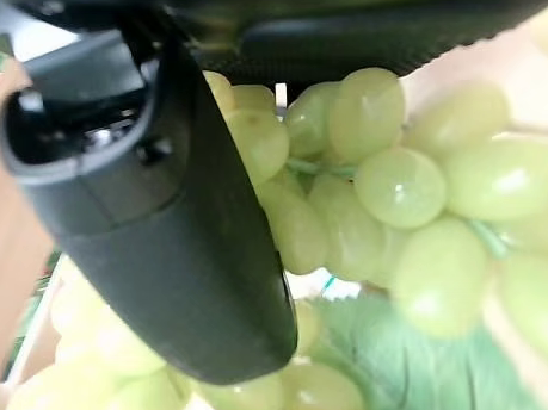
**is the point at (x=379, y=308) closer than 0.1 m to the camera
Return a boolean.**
false

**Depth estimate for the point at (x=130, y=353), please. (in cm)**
9.0 cm

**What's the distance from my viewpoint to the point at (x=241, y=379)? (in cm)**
8.9 cm

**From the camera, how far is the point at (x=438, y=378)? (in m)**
0.129 m

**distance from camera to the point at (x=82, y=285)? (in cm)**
10.0 cm

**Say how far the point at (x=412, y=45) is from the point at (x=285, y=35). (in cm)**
2.5 cm

